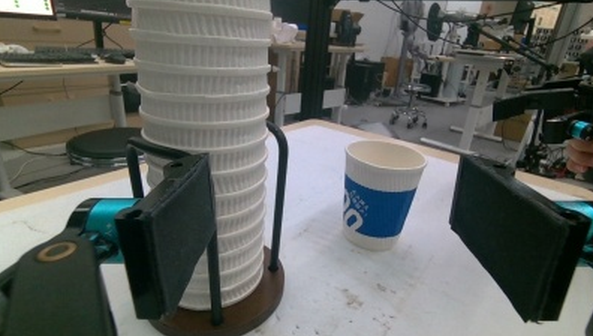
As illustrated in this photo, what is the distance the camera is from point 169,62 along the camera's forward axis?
162 millimetres

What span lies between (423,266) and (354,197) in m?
0.091

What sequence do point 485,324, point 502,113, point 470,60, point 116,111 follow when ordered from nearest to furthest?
1. point 485,324
2. point 502,113
3. point 470,60
4. point 116,111

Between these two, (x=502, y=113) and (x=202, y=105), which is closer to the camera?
(x=202, y=105)

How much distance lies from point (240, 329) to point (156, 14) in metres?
0.193

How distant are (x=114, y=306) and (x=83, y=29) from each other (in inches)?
93.93

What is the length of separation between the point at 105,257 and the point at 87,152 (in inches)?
45.98

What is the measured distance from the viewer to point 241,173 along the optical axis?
7.64 inches

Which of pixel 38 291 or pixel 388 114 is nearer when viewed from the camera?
pixel 38 291

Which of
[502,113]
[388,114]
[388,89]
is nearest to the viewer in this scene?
[502,113]

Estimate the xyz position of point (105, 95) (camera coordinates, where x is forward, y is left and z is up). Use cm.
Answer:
(179.2, 104.3, 39.7)

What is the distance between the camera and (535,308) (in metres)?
0.066

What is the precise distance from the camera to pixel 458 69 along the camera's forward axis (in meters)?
4.547

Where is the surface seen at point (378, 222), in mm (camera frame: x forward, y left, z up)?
(299, -76, -51)

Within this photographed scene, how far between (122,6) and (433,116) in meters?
3.309

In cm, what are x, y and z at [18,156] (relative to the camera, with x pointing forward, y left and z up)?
(197.7, 166.8, 6.7)

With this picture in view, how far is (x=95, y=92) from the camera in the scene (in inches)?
70.95

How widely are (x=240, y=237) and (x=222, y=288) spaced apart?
0.039 metres

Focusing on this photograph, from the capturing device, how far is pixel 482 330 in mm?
234

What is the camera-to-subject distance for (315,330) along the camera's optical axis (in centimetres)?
22.7

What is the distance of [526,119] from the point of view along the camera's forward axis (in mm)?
2853

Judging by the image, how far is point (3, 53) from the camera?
1.253 metres

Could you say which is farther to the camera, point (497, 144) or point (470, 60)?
point (497, 144)
